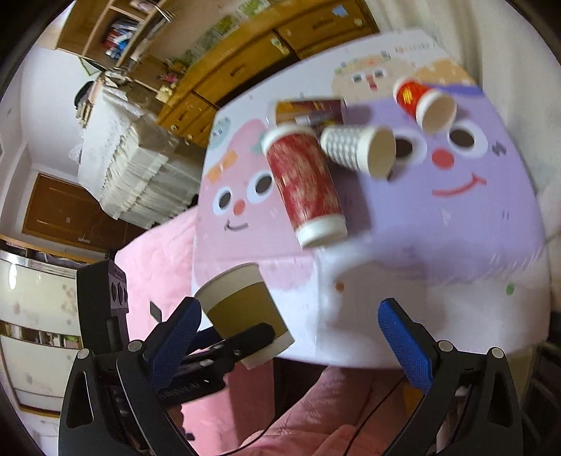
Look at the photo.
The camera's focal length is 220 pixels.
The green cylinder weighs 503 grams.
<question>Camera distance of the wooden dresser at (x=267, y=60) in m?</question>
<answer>Roughly 0.777 metres.</answer>
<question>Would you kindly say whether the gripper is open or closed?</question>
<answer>Open</answer>
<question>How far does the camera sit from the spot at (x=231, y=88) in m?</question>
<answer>Around 0.945 metres.</answer>
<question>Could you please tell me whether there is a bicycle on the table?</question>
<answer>No</answer>
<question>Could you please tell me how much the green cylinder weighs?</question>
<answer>503 grams</answer>
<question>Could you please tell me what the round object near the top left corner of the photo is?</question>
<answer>A globe</answer>
